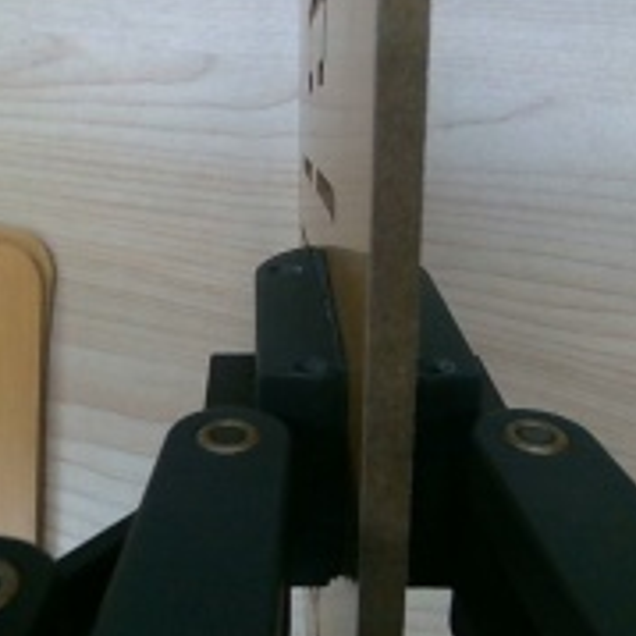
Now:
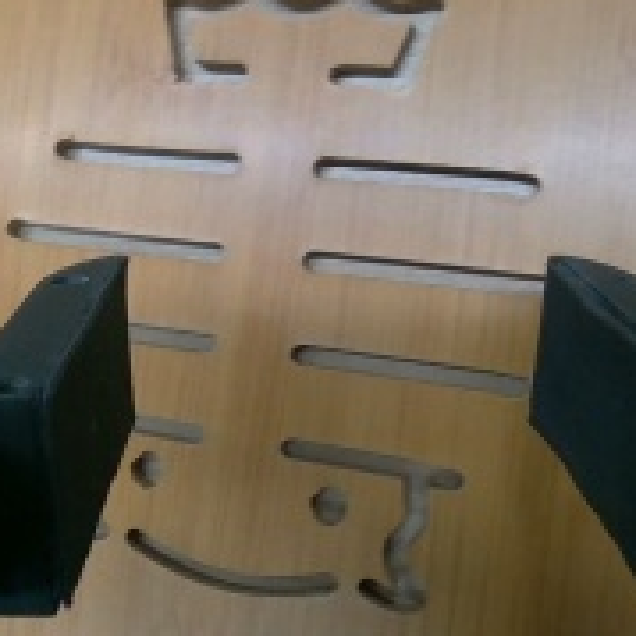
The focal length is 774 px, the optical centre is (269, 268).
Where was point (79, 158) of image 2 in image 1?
out of view
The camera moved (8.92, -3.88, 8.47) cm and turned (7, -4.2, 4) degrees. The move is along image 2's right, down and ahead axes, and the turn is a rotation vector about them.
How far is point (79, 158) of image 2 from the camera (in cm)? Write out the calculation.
Match in image 1: out of view, so can't triangulate
Depth by eye ≈ 14.3 cm
